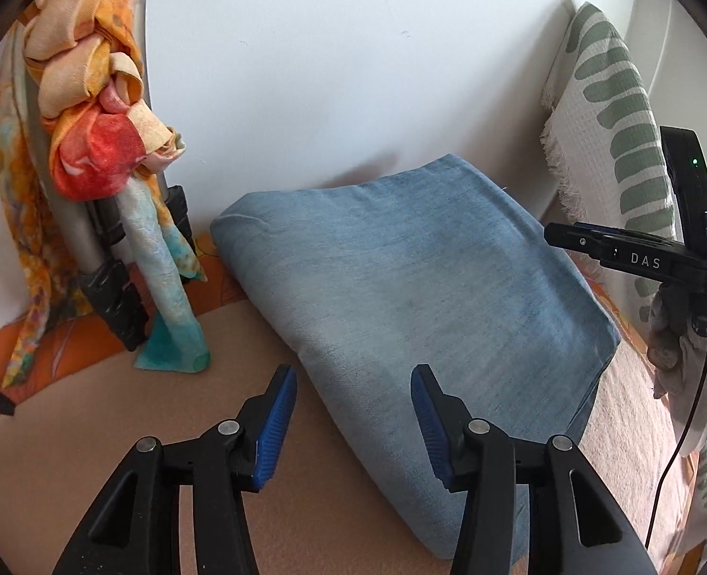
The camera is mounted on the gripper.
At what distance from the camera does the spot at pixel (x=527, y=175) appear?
0.502 m

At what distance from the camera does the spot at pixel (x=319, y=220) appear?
0.188 m

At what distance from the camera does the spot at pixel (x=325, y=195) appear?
0.211 m

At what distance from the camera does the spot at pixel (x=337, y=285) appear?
0.155 m

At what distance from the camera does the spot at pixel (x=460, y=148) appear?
0.339 m

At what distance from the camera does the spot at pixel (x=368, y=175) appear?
0.290 m

